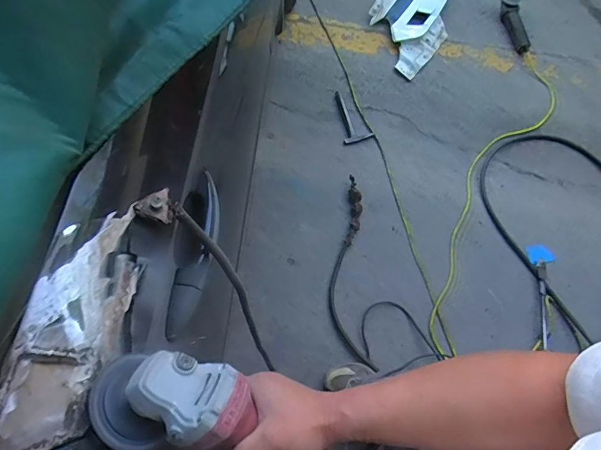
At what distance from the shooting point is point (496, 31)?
1533 millimetres

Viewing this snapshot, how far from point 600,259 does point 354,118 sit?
97.1cm

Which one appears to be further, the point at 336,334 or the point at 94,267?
the point at 336,334

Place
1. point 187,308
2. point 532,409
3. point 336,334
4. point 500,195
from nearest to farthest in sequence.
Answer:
point 532,409, point 187,308, point 336,334, point 500,195

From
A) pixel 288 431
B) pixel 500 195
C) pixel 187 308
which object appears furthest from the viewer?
pixel 500 195

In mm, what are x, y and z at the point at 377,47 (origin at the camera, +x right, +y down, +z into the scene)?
(305, -700, 1602)

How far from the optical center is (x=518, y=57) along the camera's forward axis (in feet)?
4.970

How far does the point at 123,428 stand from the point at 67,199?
0.738ft

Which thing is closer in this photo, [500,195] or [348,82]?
[500,195]

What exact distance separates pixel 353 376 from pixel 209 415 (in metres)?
0.893

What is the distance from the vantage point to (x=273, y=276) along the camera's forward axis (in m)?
1.317

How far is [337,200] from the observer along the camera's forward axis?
140.4cm

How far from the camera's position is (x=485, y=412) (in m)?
0.342

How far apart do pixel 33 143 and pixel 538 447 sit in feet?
1.503

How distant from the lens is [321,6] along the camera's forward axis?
1686mm

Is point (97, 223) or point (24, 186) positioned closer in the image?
point (24, 186)

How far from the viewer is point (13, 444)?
1.142ft

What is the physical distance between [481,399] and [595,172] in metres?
1.487

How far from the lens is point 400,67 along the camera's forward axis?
61.22 inches

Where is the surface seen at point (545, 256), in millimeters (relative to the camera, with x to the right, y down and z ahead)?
(810, 105, 1314)

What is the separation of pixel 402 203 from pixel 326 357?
56.8 cm

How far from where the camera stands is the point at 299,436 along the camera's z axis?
37.2 cm

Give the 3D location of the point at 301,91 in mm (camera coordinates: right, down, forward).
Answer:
(7, -514, 1579)
